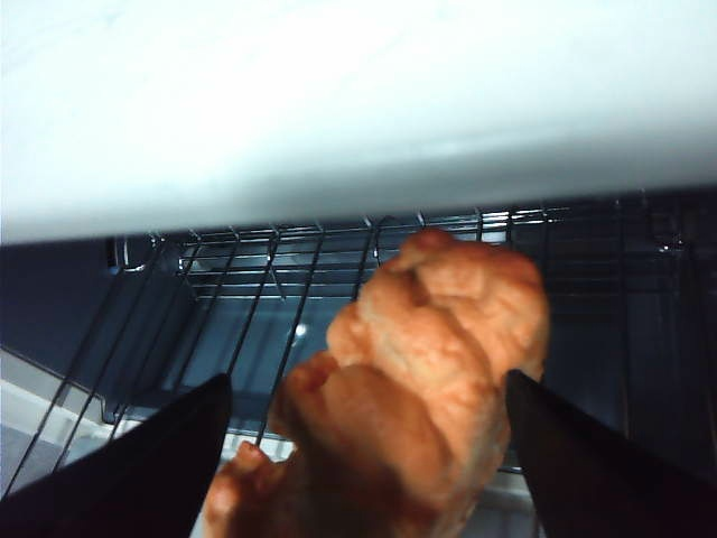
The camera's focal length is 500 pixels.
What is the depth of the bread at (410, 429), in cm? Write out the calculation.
True span ≈ 5.2 cm
Endpoints: (310, 357), (485, 483)
Span in the image = √((485 − 310)² + (483 − 357)²) = 216 px
Depth = focal length × true span / span in the image = 500 × 5.2 / 216 = 12.0 cm
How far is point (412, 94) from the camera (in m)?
0.072
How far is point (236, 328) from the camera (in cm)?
28.8
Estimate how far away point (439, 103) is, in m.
0.072
